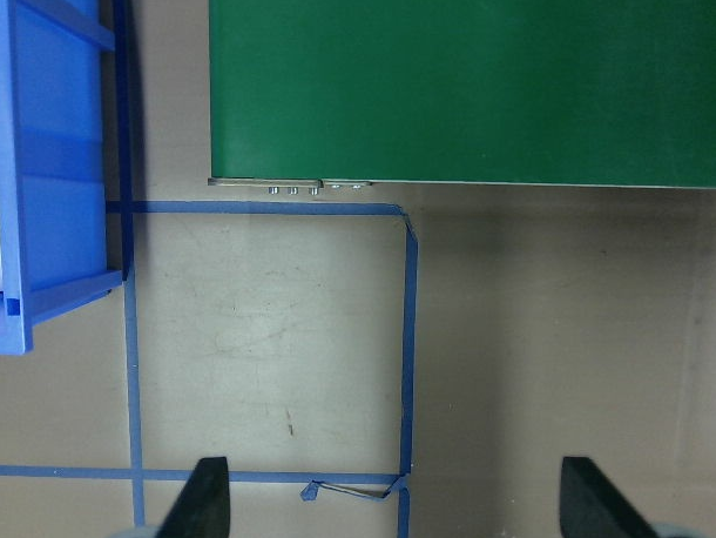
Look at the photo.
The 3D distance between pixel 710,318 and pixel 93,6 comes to 56.3cm.
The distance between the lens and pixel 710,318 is 46.1cm.
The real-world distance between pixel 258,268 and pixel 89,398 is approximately 19.1cm.
